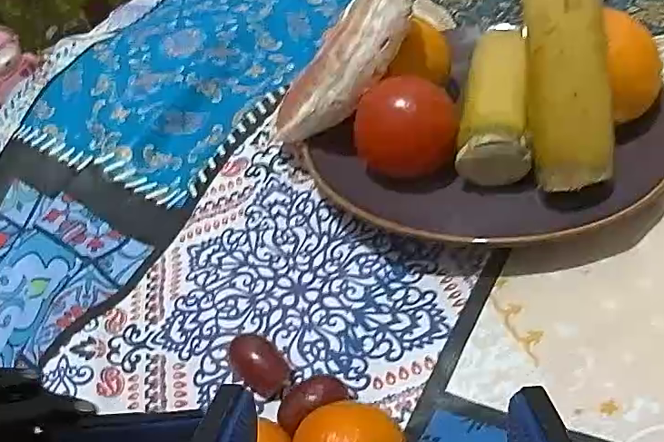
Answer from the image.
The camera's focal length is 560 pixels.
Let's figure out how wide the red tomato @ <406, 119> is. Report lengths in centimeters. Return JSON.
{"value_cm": 4.8}
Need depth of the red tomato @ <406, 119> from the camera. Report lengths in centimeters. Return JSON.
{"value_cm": 24.2}
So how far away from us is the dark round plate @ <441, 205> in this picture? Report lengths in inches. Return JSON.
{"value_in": 10.0}
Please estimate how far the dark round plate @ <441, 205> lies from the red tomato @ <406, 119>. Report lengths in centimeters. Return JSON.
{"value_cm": 4.2}
